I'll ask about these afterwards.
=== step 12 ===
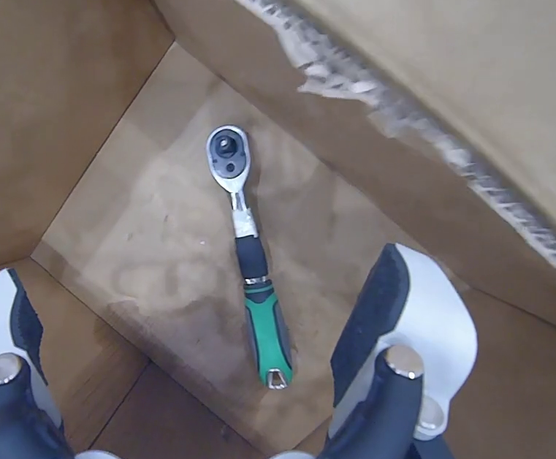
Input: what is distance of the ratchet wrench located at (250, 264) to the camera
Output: About 258 mm from the camera.
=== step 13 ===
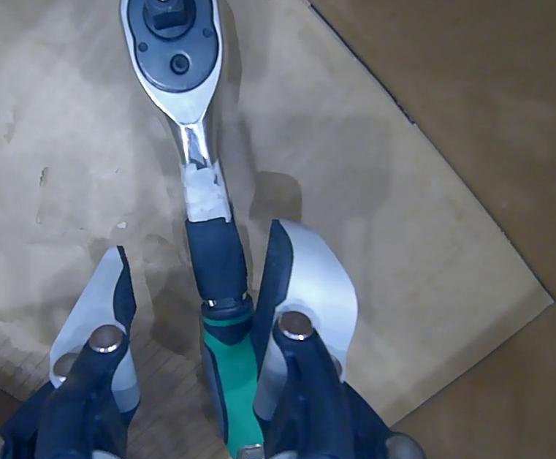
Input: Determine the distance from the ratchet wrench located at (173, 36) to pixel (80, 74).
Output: approx 49 mm
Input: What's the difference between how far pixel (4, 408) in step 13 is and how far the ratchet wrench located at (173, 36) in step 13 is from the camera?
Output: By about 48 mm.
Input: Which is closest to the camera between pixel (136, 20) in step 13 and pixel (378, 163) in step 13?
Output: Pixel (136, 20) in step 13 is closest.
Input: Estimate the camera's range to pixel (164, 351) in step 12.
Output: It's about 284 mm away.
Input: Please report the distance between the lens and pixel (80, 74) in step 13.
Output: Depth: 120 mm.
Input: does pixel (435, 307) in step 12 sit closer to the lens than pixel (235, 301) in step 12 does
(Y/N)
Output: Y.
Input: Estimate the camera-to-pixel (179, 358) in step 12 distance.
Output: 286 mm.
